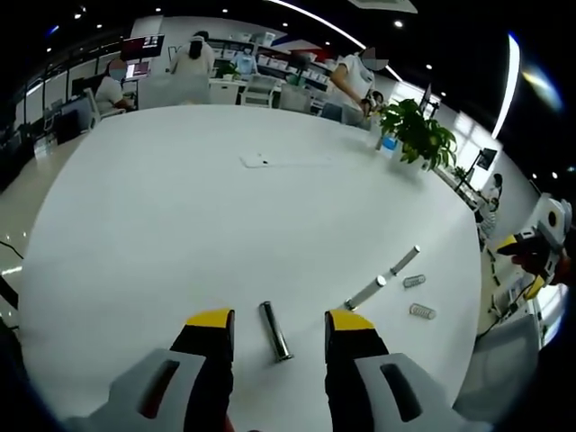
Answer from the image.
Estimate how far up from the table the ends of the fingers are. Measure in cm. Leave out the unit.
5.8
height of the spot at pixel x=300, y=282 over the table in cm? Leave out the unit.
0.0
